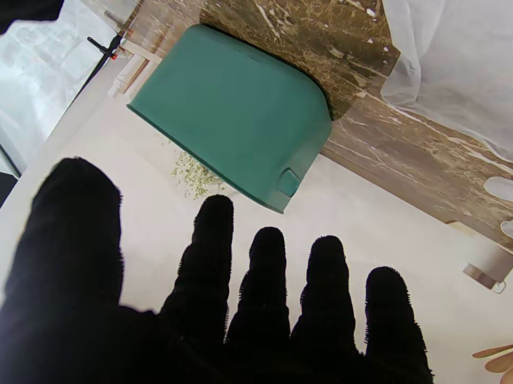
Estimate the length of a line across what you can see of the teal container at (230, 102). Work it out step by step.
Real size ≈ 14.2 cm
Edge pixels: (202, 163), (279, 60)
Apparent size = √((279 − 202)² + (163 − 60)²) = 129 px
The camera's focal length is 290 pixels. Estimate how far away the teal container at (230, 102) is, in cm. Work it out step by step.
Distance = focal length × real size ÷ apparent size = 290 × 14.2 ÷ 129 = 31.9 cm
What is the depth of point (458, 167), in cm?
30.2
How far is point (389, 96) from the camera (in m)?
0.251
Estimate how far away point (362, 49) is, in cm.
22.7
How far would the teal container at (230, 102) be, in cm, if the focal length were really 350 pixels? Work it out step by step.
Distance = focal length × real size ÷ apparent size = 350 × 14.2 ÷ 129 = 38.5 cm
